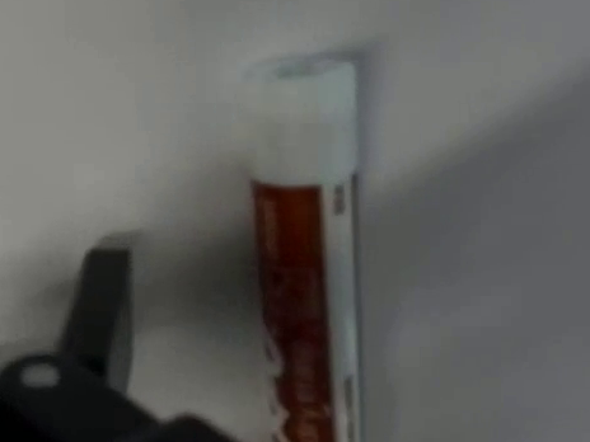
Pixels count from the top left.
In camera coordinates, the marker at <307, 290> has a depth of 17 centimetres.
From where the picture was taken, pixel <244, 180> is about 16 centimetres away.
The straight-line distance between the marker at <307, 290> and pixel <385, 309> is 2 centimetres.
